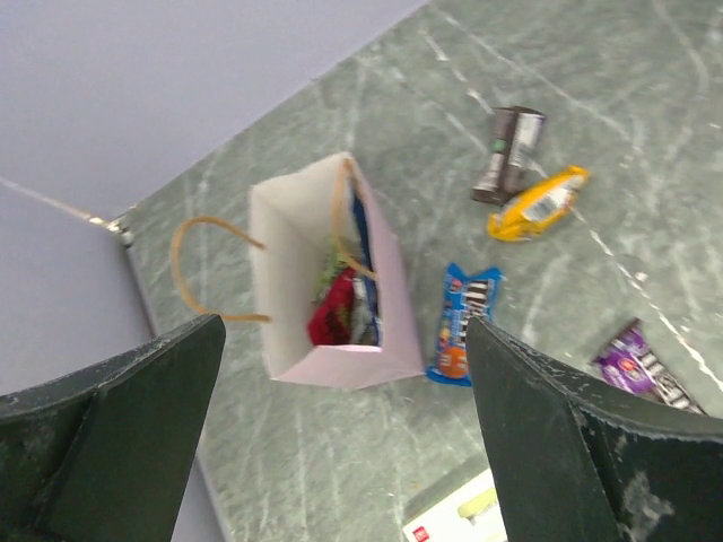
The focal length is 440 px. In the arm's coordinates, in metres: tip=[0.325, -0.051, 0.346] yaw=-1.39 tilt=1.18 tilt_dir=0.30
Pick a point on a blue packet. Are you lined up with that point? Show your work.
Blue packet: at (470, 296)
Going straight down, the gripper lands at: (453, 382)
Gap right in the picture ≈ 0.023 m
Gap up in the picture ≈ 0.085 m
Picture right, in the arm's axes = (cos(yaw), sin(yaw)) = (cos(-1.39), sin(-1.39)) = (0.180, -0.984)
Picture up, in the arm's axes = (-sin(yaw), cos(yaw)) = (0.984, 0.180)
Move = gap right × picture right + gap up × picture up = 0.023 × (0.180, -0.984) + 0.085 × (0.984, 0.180) = (0.088, -0.007) m
New position = tip + move = (0.325, -0.051) + (0.088, -0.007) = (0.413, -0.058) m
Length of the move = √(0.088² + (-0.007)²) = 0.088 m
Lined up (within 0.02 m)? 0.088 ≥ 0.02, so no
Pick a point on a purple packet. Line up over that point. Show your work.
Purple packet: at (630, 367)
Going straight down, the gripper lands at: (453, 382)
Gap right in the picture ≈ 0.159 m
Gap up in the picture ≈ 0.011 m
Picture right, in the arm's axes = (cos(yaw), sin(yaw)) = (cos(-1.39), sin(-1.39)) = (0.180, -0.984)
Picture up, in the arm's axes = (-sin(yaw), cos(yaw)) = (0.984, 0.180)
Move = gap right × picture right + gap up × picture up = 0.159 × (0.180, -0.984) + 0.011 × (0.984, 0.180) = (0.039, -0.154) m
New position = tip + move = (0.325, -0.051) + (0.039, -0.154) = (0.364, -0.205) m
Length of the move = √(0.039² + (-0.154)²) = 0.159 m
Lined up already (within 0.02 m)? 0.159 ≥ 0.02, so no
